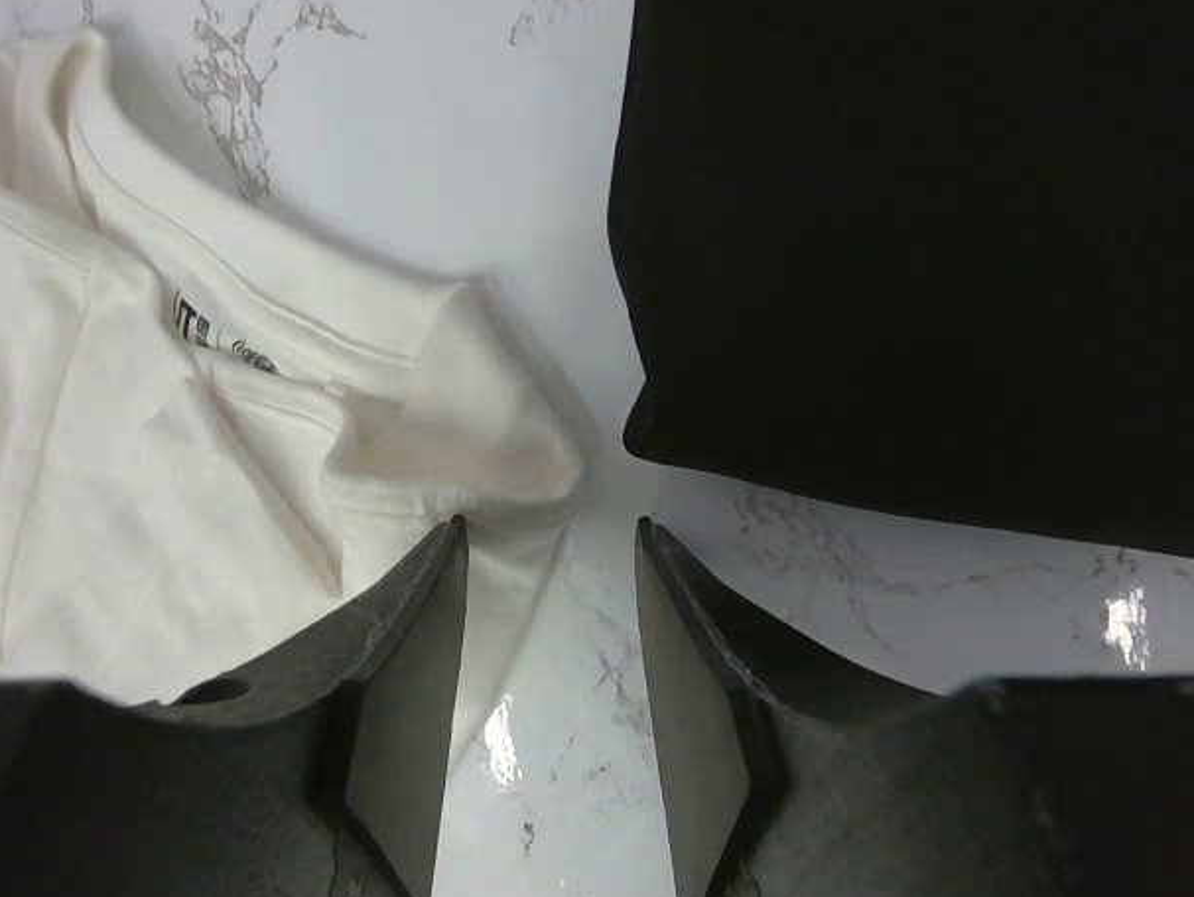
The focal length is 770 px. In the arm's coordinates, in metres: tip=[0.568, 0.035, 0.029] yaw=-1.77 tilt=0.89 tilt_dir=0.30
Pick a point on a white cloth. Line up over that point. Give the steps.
White cloth: at (205, 418)
Going straight down, the gripper lands at: (585, 527)
Error right in the picture ≈ -0.117 m
Error up in the picture ≈ 0.018 m
Picture right, in the arm's axes = (cos(yaw), sin(yaw)) = (cos(-1.77), sin(-1.77)) = (-0.198, -0.980)
Picture up, in the arm's axes = (-sin(yaw), cos(yaw)) = (0.980, -0.198)
Move = error right × picture right + error up × picture up = -0.117 × (-0.198, -0.980) + 0.018 × (0.980, -0.198) = (0.041, 0.111) m
Goal = tip + move = (0.568, 0.035) + (0.041, 0.111) = (0.609, 0.146) m
Distance to move = √(0.041² + 0.111²) = 0.118 m
Already lined up (within 0.02 m)? 0.118 ≥ 0.02, so no
